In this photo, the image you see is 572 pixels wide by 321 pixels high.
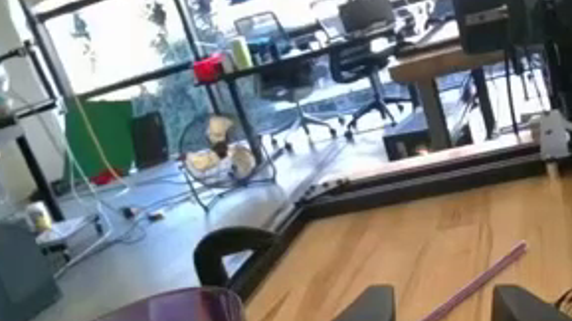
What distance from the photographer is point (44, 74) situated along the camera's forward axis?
17.152 ft

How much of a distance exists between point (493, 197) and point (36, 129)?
500.8 centimetres

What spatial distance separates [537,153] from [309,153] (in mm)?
4079

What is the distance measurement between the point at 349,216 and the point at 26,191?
15.280 feet

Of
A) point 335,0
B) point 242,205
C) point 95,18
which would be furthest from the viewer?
point 95,18

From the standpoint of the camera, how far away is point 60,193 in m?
5.279

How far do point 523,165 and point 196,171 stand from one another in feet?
14.531

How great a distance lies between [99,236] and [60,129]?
1114mm

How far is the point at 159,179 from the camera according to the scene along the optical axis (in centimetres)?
540.3

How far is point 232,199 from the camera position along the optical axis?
15.070ft

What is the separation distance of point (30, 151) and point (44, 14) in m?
1.296

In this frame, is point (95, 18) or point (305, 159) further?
point (95, 18)

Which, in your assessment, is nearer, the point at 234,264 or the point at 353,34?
the point at 234,264

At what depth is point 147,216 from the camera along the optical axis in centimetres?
493.7

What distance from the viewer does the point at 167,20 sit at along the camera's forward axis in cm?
527.3

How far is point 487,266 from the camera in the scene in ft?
1.783

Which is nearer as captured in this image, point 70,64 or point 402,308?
point 402,308

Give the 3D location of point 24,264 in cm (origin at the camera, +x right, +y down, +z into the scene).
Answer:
(-144.2, 59.2, 382.1)

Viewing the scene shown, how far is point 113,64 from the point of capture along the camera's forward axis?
5.462 metres

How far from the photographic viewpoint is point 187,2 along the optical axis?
517.6 centimetres

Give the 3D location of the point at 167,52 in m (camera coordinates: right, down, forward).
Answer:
(-0.901, -0.836, 5.304)

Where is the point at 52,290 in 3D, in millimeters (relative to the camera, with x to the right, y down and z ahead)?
(-1331, 759, 3912)

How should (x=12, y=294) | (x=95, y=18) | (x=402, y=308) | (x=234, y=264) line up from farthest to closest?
(x=95, y=18) → (x=12, y=294) → (x=234, y=264) → (x=402, y=308)
